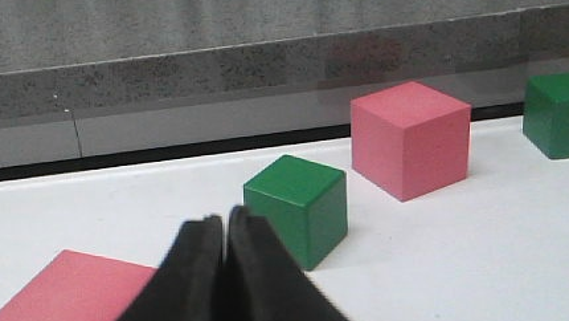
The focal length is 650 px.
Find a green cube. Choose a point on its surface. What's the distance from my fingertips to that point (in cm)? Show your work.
Where the fingertips would meet: pixel (220, 298), depth ≈ 11.6 cm
Green cube: pixel (299, 192), depth ≈ 40.2 cm
Forward = object depth − fingertip depth = 40.2 − 11.6 = 28.6 cm
Right of the fingertips ≈ 4.8 cm
Down from the fingertips ≈ 1.6 cm
Straight-line distance = √(forward² + right² + down²) = √(28.6² + 4.8² + 1.6²) = 29.0 cm
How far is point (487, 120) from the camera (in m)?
0.566
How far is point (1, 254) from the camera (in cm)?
46.4
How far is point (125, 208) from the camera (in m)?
0.498
